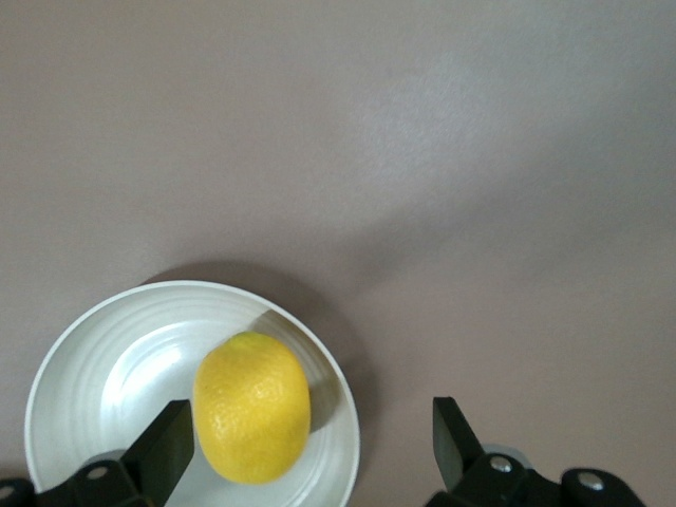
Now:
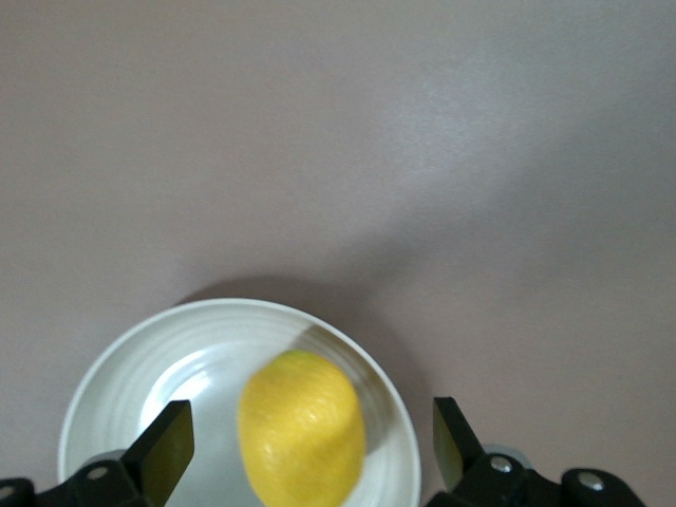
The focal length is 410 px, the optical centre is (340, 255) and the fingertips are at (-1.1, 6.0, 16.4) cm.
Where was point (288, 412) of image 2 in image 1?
[238, 388]
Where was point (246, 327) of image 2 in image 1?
[209, 308]
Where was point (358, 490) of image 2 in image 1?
[299, 461]
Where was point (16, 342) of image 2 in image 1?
out of view
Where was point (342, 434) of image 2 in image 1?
[286, 410]
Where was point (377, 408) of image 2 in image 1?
[326, 389]
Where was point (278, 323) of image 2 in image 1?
[239, 306]
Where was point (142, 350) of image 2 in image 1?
[109, 323]
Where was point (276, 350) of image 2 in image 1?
[235, 330]
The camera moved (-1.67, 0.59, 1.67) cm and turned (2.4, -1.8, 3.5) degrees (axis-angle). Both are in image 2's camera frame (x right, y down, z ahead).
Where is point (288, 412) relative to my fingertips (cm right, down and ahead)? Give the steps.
Same point in image 1: (238, 388)
Lens distortion: small
Corrected for the turn = (238, 388) rotated by (-2.4, 1.8, -3.5) degrees = (259, 412)
Parallax in x = 259 − 288 = -29 px
Pixels from centre = 259 − 340 = -81 px
Depth = (focal length × move right − pixels from centre × move ahead) ÷ parallax = (410 × (-1.67) − (-81) × 1.67) ÷ (-29) = (-684.7 − (-135.27)) ÷ (-29) = -549.43 ÷ (-29) = 18.9 cm
Right of the camera = (x − centre x) × depth ÷ focal length = (288 − 340) × 18.9 ÷ 410 = -2.4 cm
Down from the camera = (y − centre y) × depth ÷ focal length = (412 − 255) × 18.9 ÷ 410 = 7.2 cm
Offset = (right, down, depth) − fingertips = (-2.4, 7.2, 18.9) − (-1.1, 6.0, 16.4) = (-1.3, 1.2, 2.5) cm
Between the fingers? no
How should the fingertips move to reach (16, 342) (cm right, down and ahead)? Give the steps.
Same point in image 1: out of view, so can't triangulate
Depth ≈ 24.8 cm
Right of the camera ≈ -19.9 cm
Down from the camera ≈ 5.4 cm
Offset = (right, down, depth) − fingertips = (-19.9, 5.4, 24.8) − (-1.1, 6.0, 16.4) = (-18.8, -0.6, 8.4) cm
Between the fingers? no
